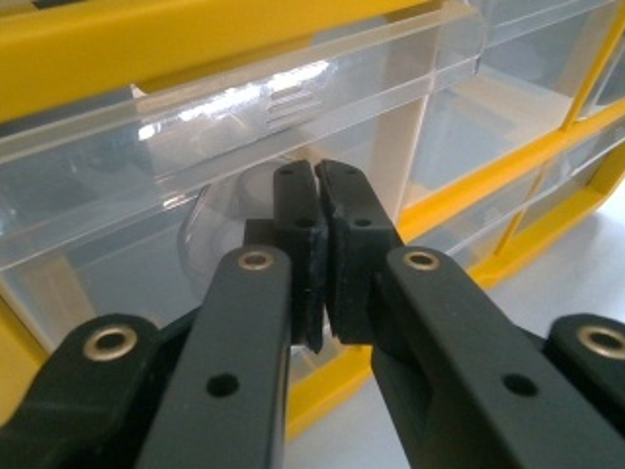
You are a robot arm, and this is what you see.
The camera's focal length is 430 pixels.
Check whether the distance from the camera to pixel <471, 49> is below 9 centimetres. (yes/no)
no

Check whether the distance from the camera to pixel <270, 102> is below 5.3 centimetres. (yes/no)
no

Check whether the distance from the camera to pixel <127, 42> is below 11 centimetres. (yes/no)
yes

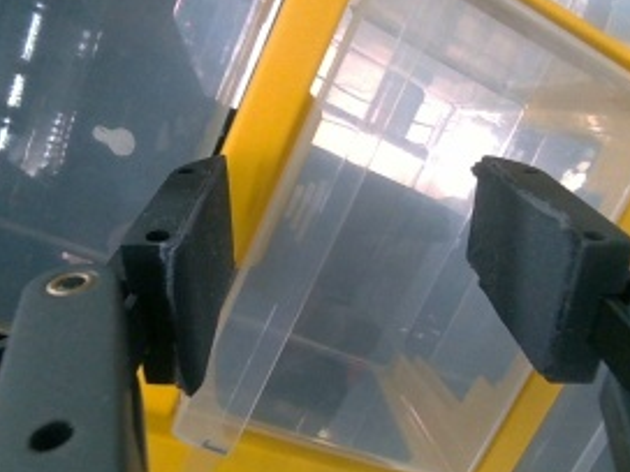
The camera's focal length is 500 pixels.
Check whether the distance from the camera to pixel <193, 359> is below 3.8 centimetres. (yes/no)
no

Check whether the distance from the camera to pixel <42, 91> is below 7 centimetres. (yes/no)
no

Check whether the distance from the camera to pixel <63, 93> is below 30 centimetres. (yes/no)
yes

